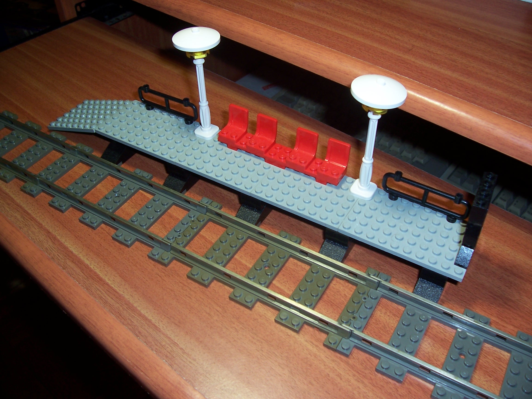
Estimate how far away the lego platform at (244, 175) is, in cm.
38.4
